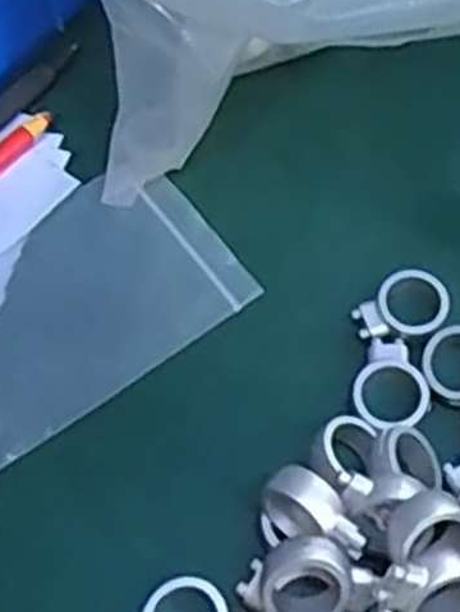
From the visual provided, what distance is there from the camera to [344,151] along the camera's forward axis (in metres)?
0.379

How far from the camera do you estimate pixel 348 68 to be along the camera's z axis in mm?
393

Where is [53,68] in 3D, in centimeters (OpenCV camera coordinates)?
(-7.5, -10.1, 40.5)

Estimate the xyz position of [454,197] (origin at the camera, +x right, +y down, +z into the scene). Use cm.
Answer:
(8.8, -4.2, 36.5)

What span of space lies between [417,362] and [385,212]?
0.064 metres

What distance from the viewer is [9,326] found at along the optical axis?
0.359 metres

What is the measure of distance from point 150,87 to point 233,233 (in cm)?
6.5

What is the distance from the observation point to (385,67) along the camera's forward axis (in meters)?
0.389

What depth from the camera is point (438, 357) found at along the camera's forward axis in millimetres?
328

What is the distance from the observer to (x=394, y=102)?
38.4 centimetres

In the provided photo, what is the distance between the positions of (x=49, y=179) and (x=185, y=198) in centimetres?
5.4

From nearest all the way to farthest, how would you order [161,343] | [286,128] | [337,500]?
[337,500]
[161,343]
[286,128]

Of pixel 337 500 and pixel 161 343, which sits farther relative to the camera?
pixel 161 343

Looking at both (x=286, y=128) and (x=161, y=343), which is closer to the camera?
(x=161, y=343)

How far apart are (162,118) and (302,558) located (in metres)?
0.170

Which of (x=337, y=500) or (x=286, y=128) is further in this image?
(x=286, y=128)

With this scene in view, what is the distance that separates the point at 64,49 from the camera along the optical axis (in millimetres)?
408

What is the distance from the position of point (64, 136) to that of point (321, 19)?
15.6cm

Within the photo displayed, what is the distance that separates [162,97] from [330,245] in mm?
85

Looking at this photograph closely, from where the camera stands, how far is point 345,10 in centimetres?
26.5

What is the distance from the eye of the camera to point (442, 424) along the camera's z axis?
0.326m

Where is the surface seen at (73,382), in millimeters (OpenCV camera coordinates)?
(-52, 25, 342)

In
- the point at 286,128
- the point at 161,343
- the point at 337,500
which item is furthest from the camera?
the point at 286,128
